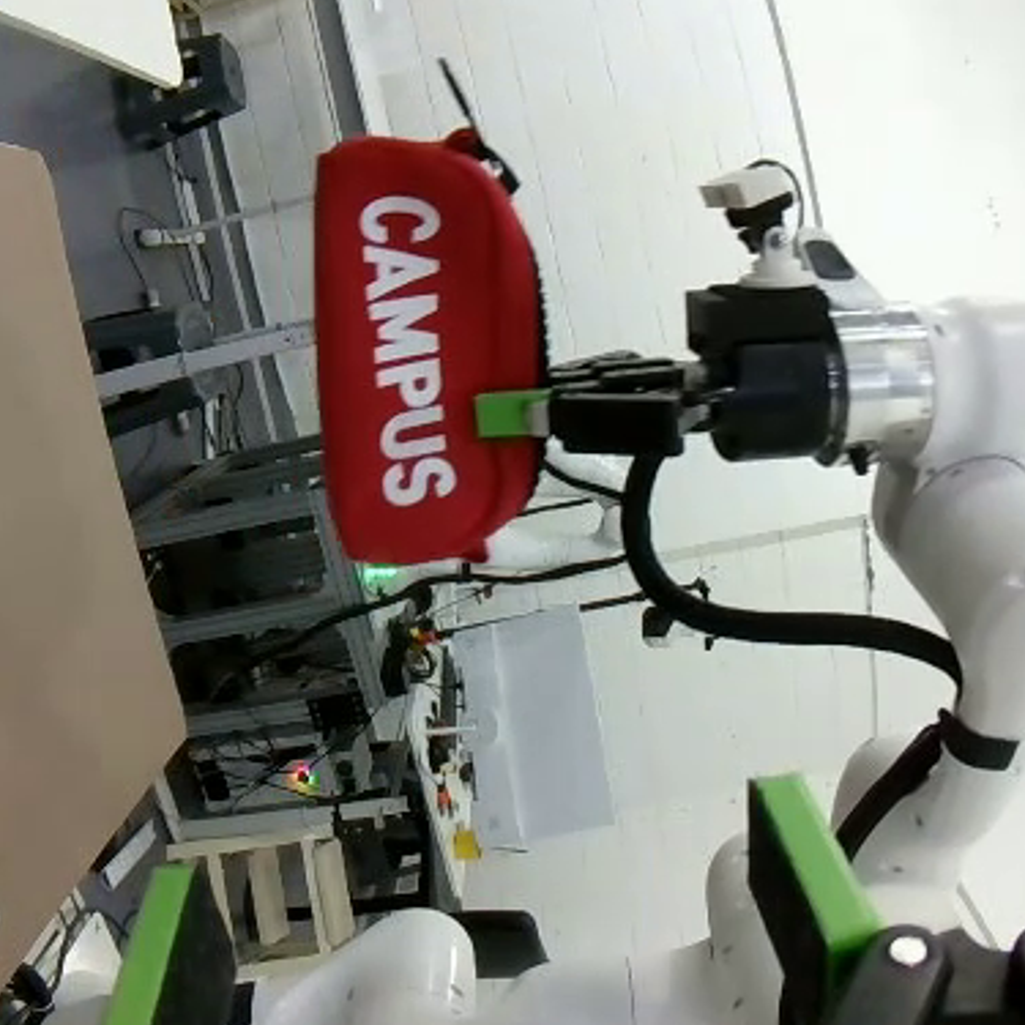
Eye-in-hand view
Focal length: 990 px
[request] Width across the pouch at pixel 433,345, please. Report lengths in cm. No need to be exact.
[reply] ~11 centimetres
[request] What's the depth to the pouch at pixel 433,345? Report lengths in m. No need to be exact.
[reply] ~0.46 metres
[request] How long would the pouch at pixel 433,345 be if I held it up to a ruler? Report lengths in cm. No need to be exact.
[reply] ~20 centimetres
